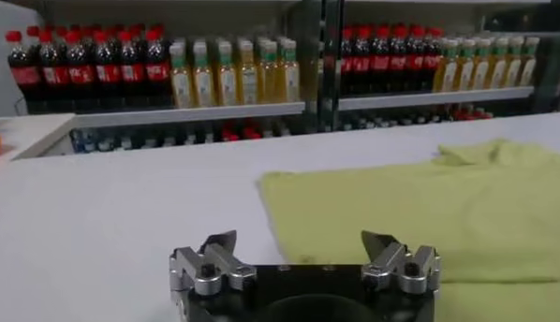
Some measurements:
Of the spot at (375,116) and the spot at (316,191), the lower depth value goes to the spot at (316,191).
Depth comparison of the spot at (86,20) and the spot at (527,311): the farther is the spot at (86,20).
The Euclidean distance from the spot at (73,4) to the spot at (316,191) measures 120.3 cm.
